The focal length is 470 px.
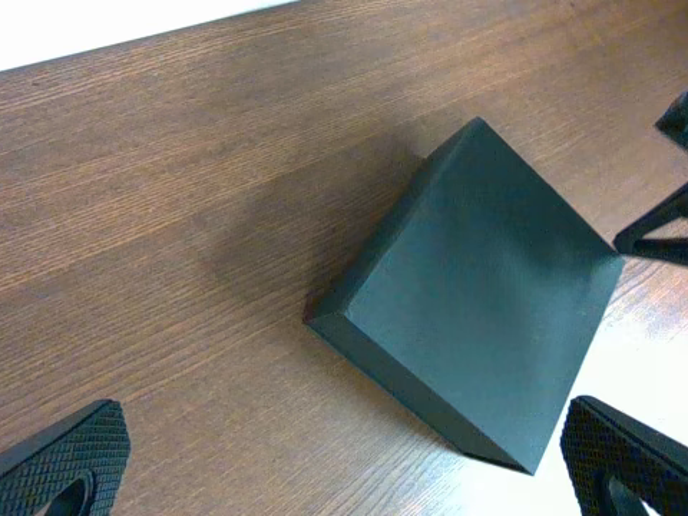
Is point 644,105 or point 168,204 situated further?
point 644,105

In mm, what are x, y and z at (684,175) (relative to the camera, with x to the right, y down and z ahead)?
(441, -107, 594)

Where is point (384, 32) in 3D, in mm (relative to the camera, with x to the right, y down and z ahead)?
(41, -226, 465)

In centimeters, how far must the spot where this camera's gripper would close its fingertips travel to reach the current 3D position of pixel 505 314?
26.6

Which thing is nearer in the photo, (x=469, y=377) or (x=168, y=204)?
(x=469, y=377)

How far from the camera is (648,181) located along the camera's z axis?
564 mm

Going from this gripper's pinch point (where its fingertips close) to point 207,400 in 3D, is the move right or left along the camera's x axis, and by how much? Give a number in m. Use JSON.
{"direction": "left", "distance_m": 0.097}

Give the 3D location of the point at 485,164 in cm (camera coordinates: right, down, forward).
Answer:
(10.9, -7.3, 35.8)

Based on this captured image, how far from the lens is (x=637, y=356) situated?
492 mm

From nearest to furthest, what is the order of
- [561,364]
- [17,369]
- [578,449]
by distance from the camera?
[578,449] → [17,369] → [561,364]

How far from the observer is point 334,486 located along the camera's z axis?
350 mm

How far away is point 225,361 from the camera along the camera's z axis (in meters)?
0.341

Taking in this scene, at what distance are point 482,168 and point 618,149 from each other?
0.309m

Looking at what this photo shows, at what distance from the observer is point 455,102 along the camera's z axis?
1.568 ft

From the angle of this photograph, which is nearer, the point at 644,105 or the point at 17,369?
the point at 17,369

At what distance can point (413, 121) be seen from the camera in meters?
0.453

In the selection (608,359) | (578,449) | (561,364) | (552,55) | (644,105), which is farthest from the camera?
(644,105)

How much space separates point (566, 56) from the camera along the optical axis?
0.560 m

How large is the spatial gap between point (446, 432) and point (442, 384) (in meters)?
0.083

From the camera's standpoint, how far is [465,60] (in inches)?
19.53

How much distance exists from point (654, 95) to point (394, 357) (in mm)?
566

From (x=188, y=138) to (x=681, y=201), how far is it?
37.8 cm

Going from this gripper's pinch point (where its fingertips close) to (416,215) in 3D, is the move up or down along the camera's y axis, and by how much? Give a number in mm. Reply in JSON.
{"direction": "up", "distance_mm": 63}

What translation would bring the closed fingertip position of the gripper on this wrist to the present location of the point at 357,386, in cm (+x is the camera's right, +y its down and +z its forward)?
(1.1, 6.9, 27.8)

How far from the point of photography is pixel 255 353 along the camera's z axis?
0.350 metres

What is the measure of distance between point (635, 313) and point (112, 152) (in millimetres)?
536

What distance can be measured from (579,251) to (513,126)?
185 mm
